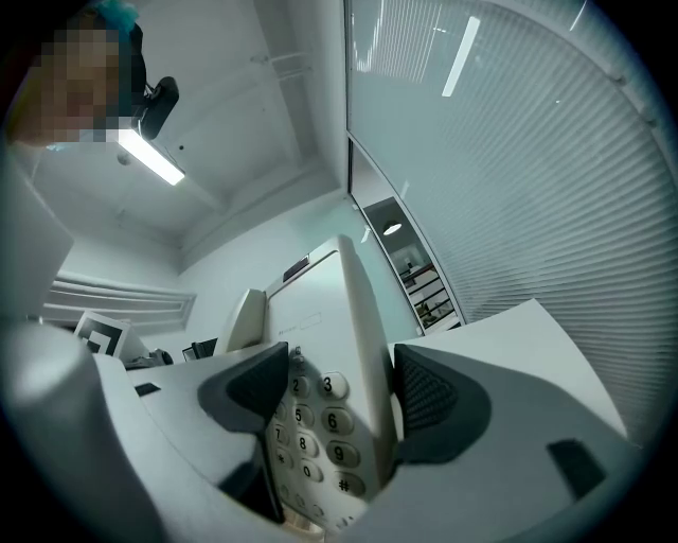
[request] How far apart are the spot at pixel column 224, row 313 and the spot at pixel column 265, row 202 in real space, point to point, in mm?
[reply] ~1721 millimetres
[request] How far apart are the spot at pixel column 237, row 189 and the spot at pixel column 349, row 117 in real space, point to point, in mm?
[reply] ~2218 millimetres
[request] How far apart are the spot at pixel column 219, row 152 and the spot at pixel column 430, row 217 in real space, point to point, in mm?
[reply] ~2609 millimetres
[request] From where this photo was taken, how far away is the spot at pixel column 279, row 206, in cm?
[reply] ~218.7 centimetres
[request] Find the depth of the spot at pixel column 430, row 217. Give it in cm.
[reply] ~83.3 centimetres
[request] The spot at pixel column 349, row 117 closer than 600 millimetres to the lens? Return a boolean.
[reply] False
